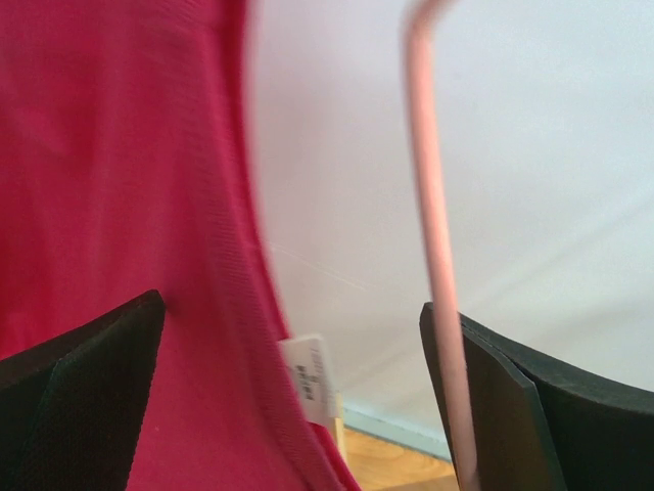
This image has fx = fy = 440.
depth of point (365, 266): 38 cm
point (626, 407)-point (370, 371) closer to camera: point (626, 407)
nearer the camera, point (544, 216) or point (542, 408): point (542, 408)
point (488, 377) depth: 10 cm
